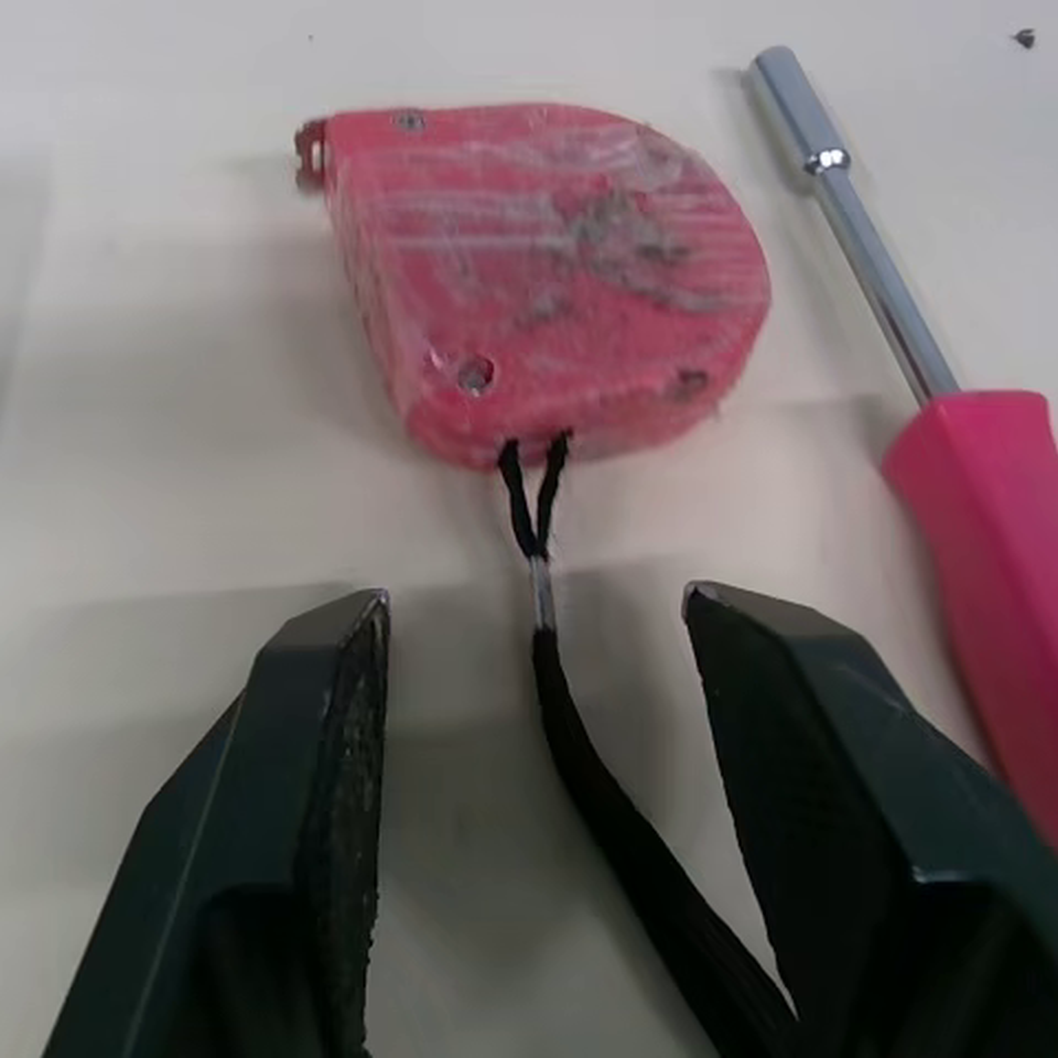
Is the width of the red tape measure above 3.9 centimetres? Yes.
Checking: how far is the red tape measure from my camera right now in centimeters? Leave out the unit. 11.6
